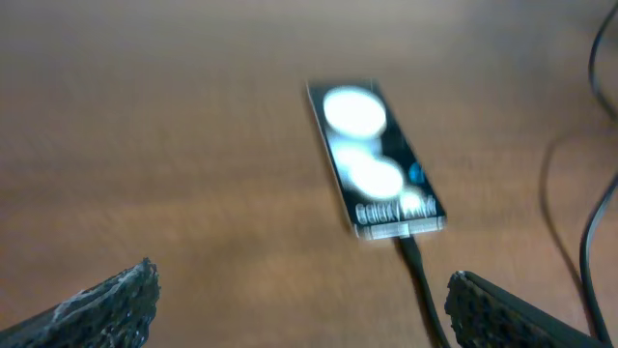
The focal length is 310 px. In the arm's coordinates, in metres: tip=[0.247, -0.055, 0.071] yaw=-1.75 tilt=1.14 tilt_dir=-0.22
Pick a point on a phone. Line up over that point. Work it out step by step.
Phone: pixel (391, 202)
Spot straight below the gripper: (292, 345)
Offset right in the image ≈ 0.066 m
Offset up in the image ≈ 0.091 m
Image right, in the arm's axes = (cos(yaw), sin(yaw)) = (cos(-1.75), sin(-1.75)) = (-0.178, -0.984)
Image up, in the arm's axes = (-sin(yaw), cos(yaw)) = (0.984, -0.178)
Move = offset right · image right + offset up · image up = 0.066 · (-0.178, -0.984) + 0.091 · (0.984, -0.178) = (0.078, -0.081) m
New position = tip + move = (0.247, -0.055) + (0.078, -0.081) = (0.325, -0.136) m
Length of the move = √(0.078² + (-0.081)²) = 0.112 m
Already lined up (within 0.02 m)? 0.112 ≥ 0.02, so no
